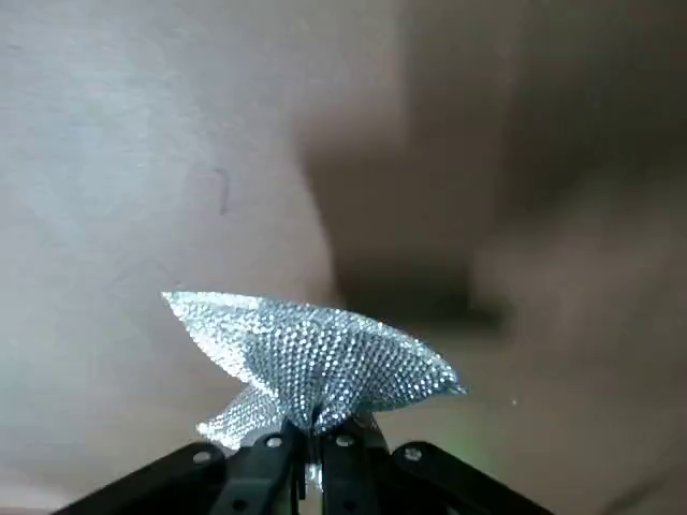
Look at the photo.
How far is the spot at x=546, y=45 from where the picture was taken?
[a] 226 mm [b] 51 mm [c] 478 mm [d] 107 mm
[d] 107 mm
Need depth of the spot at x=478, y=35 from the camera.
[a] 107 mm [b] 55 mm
[a] 107 mm
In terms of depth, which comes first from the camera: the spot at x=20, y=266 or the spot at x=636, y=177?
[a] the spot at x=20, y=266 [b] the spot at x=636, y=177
[b] the spot at x=636, y=177
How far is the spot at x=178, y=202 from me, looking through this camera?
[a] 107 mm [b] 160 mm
[b] 160 mm
